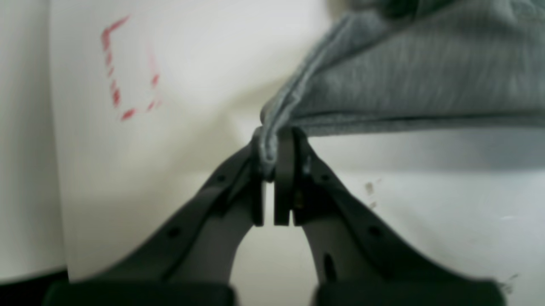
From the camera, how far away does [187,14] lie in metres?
0.308

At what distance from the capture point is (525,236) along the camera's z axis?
168 millimetres

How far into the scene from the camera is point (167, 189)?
293mm

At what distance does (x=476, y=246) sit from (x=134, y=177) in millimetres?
381

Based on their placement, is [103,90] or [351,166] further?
[103,90]

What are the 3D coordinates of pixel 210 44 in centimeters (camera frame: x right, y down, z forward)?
(-8.3, -14.0, 29.1)

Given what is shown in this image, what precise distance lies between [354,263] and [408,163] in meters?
0.169

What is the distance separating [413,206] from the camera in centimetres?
19.6

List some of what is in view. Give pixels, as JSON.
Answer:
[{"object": "shirt", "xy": [383, 72]}, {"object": "hem", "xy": [269, 153]}]

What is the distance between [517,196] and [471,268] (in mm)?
65

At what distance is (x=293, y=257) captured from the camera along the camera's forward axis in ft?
0.748

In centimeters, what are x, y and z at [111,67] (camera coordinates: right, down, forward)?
(-26.1, -13.8, 36.1)

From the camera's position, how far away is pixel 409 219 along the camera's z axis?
7.71 inches

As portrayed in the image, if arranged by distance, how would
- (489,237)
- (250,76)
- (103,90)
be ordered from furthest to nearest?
(103,90)
(250,76)
(489,237)

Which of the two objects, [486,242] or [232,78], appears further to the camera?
[232,78]

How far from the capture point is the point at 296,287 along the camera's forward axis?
22.5 centimetres

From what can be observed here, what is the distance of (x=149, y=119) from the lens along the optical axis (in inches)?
12.56

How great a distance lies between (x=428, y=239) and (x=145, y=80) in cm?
38.5
